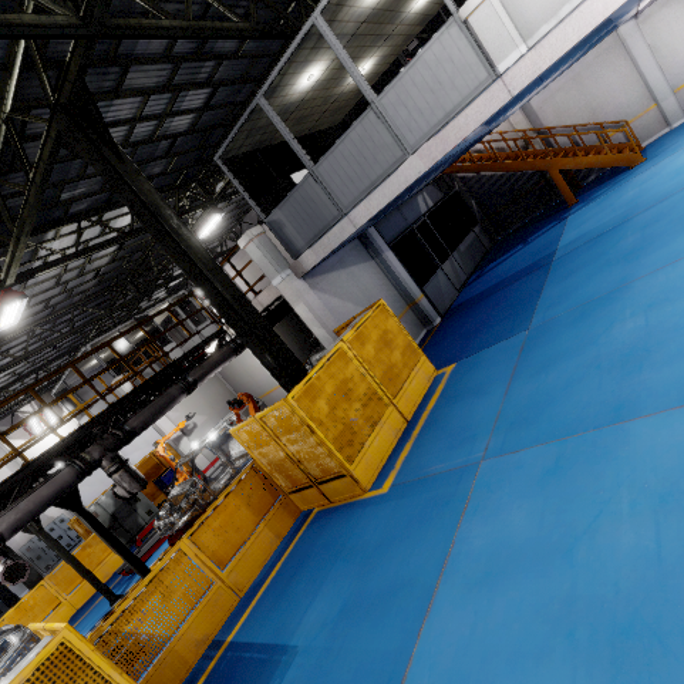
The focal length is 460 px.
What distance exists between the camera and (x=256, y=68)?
44.6ft

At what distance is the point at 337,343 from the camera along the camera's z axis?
29.7 ft

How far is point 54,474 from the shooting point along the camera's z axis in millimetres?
9680

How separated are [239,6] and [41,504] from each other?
11.3 m

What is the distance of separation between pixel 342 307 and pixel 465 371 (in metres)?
4.37

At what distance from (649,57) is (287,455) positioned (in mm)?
17616

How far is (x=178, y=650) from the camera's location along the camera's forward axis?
7019mm

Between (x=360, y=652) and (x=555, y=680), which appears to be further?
(x=360, y=652)

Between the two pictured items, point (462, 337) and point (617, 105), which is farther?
point (617, 105)

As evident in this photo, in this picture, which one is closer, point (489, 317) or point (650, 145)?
point (489, 317)

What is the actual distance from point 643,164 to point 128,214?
55.9ft

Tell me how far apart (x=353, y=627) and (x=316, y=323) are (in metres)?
7.70

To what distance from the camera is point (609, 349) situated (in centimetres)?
648

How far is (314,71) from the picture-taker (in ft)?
35.0

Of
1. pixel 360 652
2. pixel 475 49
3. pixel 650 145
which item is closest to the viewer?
pixel 360 652

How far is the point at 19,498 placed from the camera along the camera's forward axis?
30.4ft

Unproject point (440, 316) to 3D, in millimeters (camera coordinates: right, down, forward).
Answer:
(3351, -837, 15109)

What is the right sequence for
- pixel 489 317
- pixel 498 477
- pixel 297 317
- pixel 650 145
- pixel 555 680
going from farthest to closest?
1. pixel 297 317
2. pixel 650 145
3. pixel 489 317
4. pixel 498 477
5. pixel 555 680

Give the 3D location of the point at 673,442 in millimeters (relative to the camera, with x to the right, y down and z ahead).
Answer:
(3315, 1009, 4247)

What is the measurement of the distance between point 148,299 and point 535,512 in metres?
28.6

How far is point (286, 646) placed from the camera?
5837 mm

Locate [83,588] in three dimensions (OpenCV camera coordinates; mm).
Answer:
(-8599, 8284, 15630)

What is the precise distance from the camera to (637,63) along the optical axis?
15271mm
